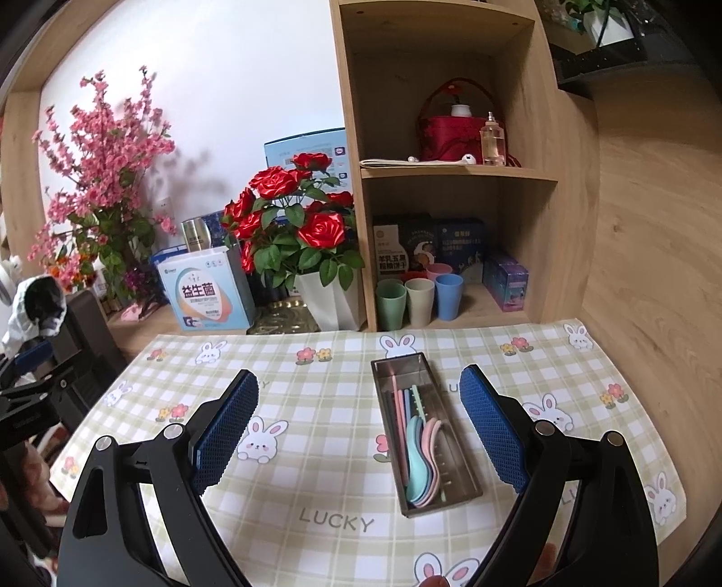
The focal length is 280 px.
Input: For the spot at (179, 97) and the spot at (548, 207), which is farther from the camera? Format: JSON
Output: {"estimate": "spot at (179, 97)"}
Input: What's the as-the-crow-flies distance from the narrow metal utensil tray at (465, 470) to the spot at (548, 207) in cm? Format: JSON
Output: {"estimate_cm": 54.2}
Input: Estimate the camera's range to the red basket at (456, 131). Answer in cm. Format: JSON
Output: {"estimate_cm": 56.9}
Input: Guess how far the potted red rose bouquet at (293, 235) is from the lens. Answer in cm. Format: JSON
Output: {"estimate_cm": 50.2}
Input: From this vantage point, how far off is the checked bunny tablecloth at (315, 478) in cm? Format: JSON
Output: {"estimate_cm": 32.7}
